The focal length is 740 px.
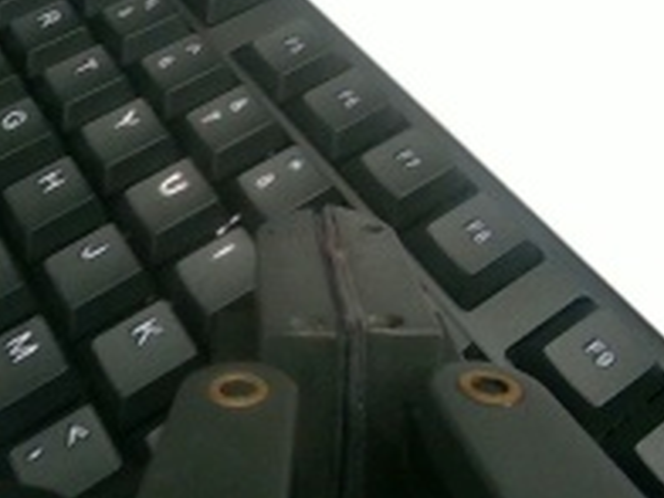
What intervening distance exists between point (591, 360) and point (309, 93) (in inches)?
2.83

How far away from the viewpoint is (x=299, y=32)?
6.22 inches

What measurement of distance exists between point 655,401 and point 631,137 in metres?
0.08

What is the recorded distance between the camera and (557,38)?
0.639 ft

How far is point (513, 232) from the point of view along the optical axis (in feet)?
0.44

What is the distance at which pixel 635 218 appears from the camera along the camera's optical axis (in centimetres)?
16.7

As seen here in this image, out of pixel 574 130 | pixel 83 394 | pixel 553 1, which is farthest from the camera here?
pixel 553 1

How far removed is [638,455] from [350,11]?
129mm

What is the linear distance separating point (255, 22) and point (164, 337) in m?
0.08

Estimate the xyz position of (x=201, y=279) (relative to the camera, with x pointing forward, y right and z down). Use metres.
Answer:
(0.126, -0.023, 0.005)

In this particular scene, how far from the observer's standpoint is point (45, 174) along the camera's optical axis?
0.14 m

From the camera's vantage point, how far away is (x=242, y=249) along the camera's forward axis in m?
0.13

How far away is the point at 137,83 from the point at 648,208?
11.5cm

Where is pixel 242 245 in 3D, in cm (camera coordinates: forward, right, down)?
(13.0, -1.6, -0.1)

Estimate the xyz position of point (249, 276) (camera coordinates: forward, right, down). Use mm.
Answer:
(127, -15, 5)

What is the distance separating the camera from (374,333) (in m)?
0.08

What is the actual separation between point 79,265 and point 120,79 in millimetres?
45

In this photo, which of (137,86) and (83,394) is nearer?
(83,394)

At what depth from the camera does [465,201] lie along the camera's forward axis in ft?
0.45

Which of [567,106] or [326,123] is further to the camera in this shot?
[567,106]

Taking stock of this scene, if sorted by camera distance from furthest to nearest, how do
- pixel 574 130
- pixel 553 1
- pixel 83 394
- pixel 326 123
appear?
pixel 553 1
pixel 574 130
pixel 326 123
pixel 83 394

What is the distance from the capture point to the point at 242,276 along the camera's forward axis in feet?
0.42

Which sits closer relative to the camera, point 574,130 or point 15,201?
point 15,201
